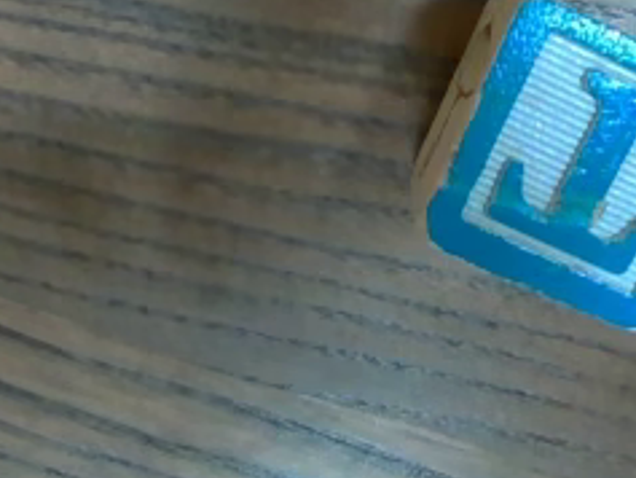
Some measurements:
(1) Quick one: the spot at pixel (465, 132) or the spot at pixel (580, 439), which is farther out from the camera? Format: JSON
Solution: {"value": "spot at pixel (580, 439)"}
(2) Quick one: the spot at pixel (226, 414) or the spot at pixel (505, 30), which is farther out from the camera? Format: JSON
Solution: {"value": "spot at pixel (226, 414)"}
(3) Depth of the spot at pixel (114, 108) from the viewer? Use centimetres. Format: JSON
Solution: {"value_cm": 12.7}
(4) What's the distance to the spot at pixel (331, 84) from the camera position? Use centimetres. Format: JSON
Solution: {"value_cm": 12.3}
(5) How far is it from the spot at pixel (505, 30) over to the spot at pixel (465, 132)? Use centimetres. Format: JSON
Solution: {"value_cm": 1.2}
